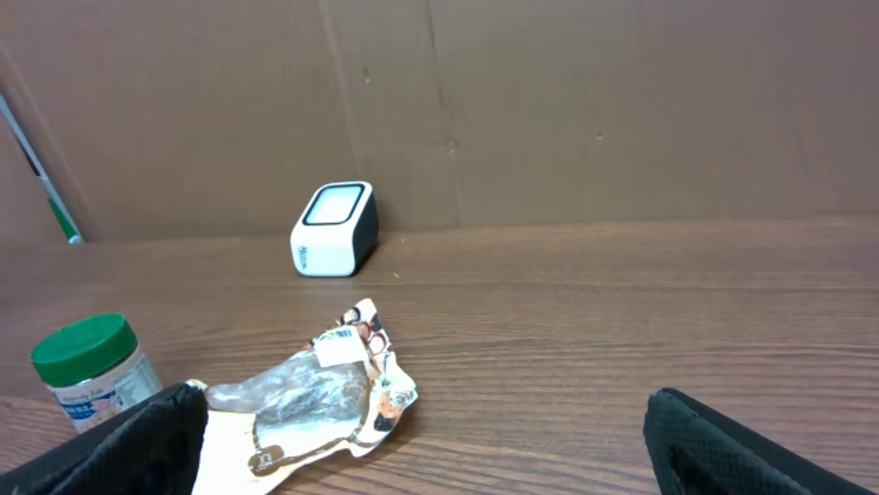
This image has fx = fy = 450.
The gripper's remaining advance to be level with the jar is 19.8 centimeters.
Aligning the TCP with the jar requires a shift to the left.
